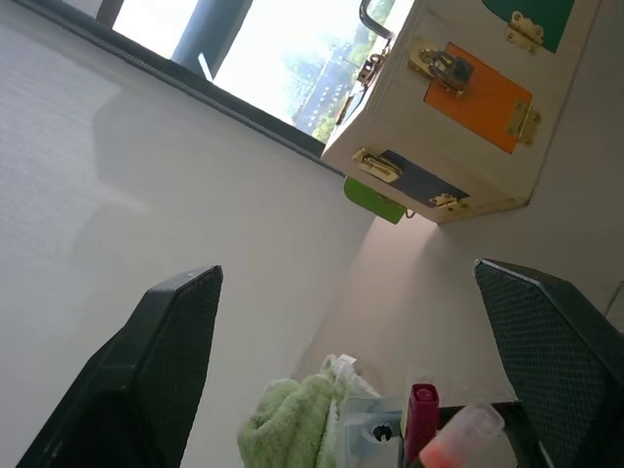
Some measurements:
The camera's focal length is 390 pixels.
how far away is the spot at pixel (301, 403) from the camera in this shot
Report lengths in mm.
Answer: I'd estimate 283 mm.
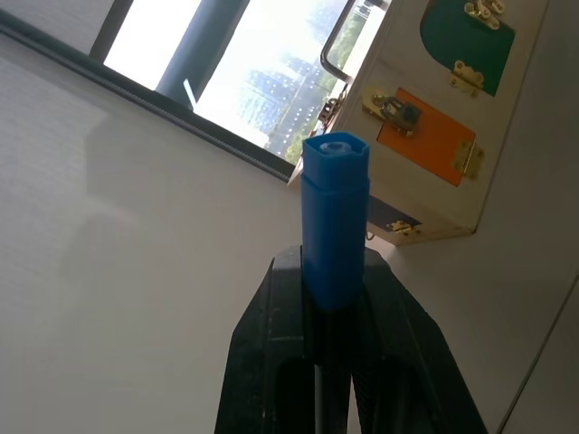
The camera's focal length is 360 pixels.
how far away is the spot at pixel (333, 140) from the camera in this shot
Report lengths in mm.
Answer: I'd estimate 66 mm.
